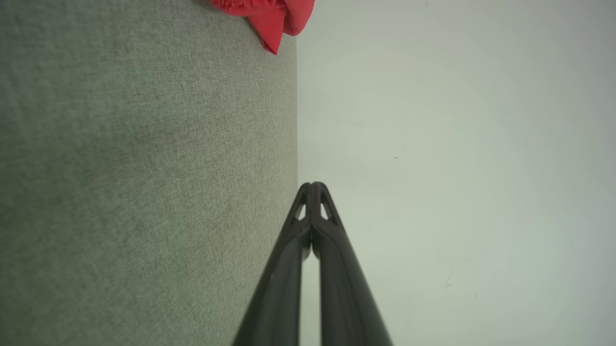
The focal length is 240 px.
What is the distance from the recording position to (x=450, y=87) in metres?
0.39

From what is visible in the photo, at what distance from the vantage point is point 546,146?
386 millimetres

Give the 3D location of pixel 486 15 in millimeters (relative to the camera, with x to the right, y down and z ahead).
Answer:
(287, -242, 356)

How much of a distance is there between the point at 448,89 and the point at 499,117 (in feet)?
0.32

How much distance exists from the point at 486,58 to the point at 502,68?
33 mm

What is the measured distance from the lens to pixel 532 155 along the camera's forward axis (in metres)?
0.39

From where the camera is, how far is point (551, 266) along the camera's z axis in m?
0.45

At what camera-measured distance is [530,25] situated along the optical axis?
35.0 centimetres

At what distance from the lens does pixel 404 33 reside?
392 mm

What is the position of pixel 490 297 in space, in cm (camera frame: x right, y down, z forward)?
(38.2, 27.2, 46.8)

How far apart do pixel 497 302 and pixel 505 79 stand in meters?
0.45

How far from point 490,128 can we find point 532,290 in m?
0.37

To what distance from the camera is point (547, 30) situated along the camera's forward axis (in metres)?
0.35

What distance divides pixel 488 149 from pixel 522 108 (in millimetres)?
85

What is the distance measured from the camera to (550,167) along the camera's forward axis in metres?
0.39

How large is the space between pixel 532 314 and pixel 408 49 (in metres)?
0.62

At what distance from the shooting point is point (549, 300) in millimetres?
472

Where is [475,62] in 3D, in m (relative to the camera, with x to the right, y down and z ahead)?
(0.272, -0.168, 0.368)
